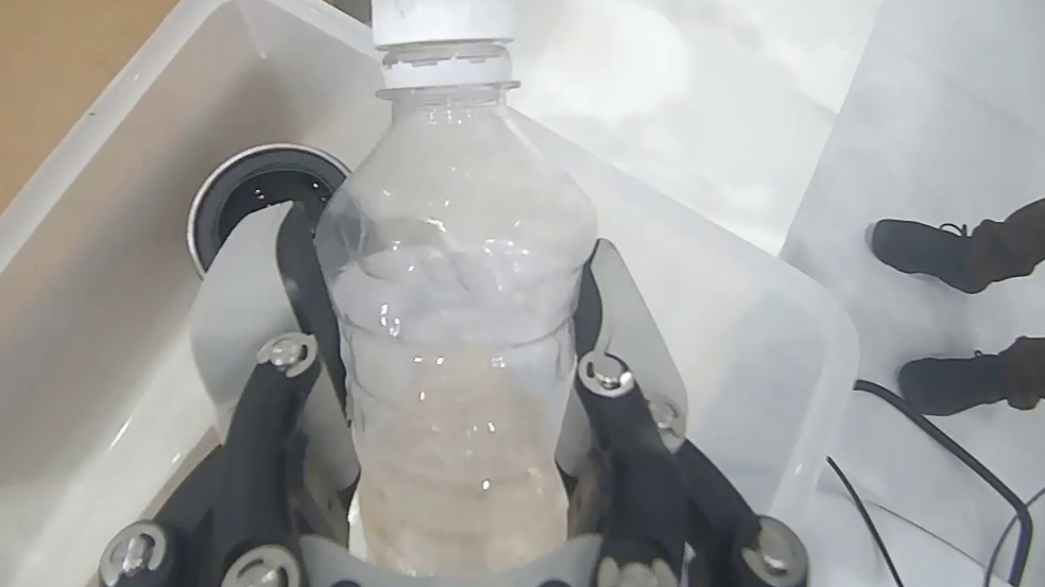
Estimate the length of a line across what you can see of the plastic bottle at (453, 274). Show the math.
True span ≈ 5.7 cm
Opposite edges: (320, 261), (577, 286)
Apparent span = √((577 − 320)² + (286 − 261)²) = 258 px
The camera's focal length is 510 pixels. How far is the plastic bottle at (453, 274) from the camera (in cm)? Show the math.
Distance from the camera = focal length × true span ÷ apparent span = 510 × 5.7 ÷ 258 = 11.3 cm
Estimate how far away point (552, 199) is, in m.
0.110
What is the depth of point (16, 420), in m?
0.140
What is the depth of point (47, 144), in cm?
21.9
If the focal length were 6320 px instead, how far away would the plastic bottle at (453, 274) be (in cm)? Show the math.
Distance from the camera = focal length × true span ÷ apparent span = 6320 × 5.7 ÷ 258 = 139.6 cm
